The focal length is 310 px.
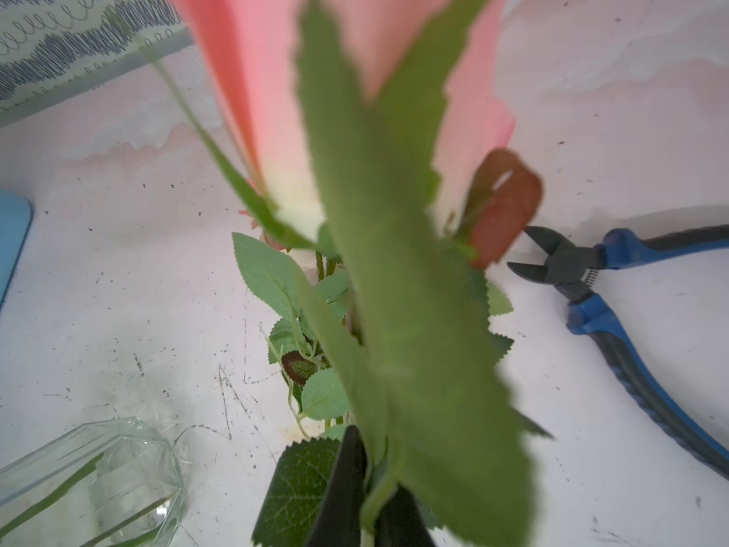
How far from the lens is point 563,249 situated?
16.8 centimetres

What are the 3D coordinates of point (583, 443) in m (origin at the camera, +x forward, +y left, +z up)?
(0.172, -0.122, -0.088)

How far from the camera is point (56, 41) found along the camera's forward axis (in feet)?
0.935

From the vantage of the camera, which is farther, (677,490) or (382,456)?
(677,490)

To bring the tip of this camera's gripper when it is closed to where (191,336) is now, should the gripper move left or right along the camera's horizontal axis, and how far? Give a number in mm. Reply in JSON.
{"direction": "left", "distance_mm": 137}

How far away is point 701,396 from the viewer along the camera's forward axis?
6.33 inches

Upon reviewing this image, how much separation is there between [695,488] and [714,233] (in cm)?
12.1

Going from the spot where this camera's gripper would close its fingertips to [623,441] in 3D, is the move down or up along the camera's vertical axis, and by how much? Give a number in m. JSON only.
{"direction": "down", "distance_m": 0.036}

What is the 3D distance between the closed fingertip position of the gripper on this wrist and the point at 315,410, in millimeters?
89

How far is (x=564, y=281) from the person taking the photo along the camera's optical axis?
0.546 feet

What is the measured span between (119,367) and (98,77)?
0.268 m

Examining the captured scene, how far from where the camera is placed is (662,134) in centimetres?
17.5

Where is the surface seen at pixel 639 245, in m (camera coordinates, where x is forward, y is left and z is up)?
(0.155, -0.139, 0.013)

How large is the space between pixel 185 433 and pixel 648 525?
0.295 m

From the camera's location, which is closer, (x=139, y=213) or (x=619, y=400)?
(x=619, y=400)

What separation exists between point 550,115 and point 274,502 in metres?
0.234

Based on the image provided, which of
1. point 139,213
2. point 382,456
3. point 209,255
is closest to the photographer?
point 382,456

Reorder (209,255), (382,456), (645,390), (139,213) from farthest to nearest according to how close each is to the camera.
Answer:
(139,213), (209,255), (645,390), (382,456)

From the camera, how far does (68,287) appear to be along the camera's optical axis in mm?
281

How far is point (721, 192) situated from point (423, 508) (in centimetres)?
22.4

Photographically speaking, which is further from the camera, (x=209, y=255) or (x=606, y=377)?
(x=209, y=255)

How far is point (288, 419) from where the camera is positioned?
0.216 m

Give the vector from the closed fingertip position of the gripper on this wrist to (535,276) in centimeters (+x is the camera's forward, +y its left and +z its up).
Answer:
(8.0, -9.8, 4.7)

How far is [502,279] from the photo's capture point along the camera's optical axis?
18.9 cm

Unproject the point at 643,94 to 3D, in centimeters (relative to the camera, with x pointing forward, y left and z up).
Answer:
(17.9, -16.4, 9.9)

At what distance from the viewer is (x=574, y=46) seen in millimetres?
191

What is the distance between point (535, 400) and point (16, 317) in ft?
1.483
